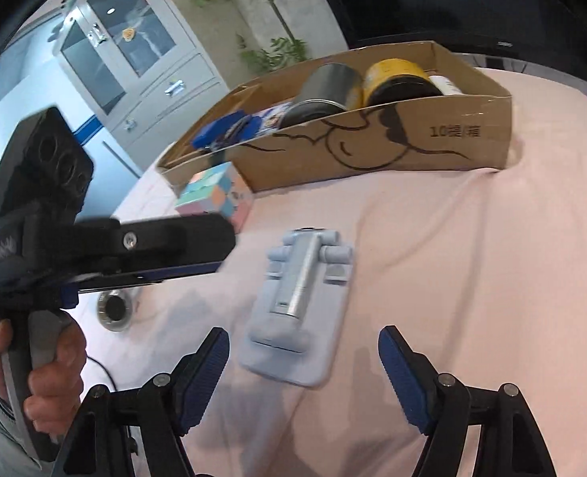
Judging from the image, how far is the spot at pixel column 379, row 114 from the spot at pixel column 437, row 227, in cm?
Roughly 11 centimetres.
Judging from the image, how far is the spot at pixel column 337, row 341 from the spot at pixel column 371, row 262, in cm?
Roughly 6 centimetres.
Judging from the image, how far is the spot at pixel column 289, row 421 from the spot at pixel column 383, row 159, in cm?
Roughly 23 centimetres.
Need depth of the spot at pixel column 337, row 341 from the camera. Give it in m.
Roughly 0.15 metres from the viewpoint.
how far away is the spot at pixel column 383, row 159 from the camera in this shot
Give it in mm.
I'd say 216 millimetres.
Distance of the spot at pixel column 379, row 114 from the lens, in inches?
I'd say 7 inches.
